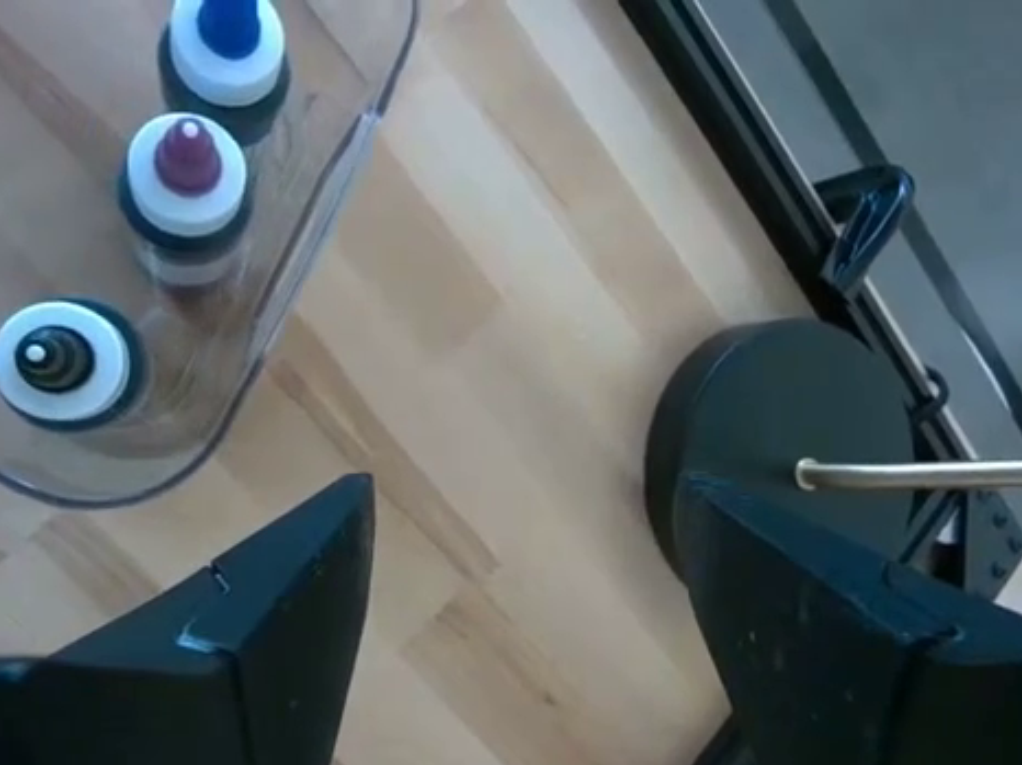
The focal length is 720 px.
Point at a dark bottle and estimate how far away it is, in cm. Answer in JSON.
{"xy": [183, 183], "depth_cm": 17.1}
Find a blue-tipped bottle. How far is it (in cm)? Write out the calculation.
Location: (222, 51)
Edge pixels: (161, 73), (288, 73)
Size in pixels = 288 - 161 = 127 px
Real size ≈ 3.3 cm
Distance from the camera = focal length · real size / size in pixels = 720 · 3.3 / 127 = 18.7 cm
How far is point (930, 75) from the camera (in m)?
1.725
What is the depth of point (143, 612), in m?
0.065
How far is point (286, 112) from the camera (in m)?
0.277
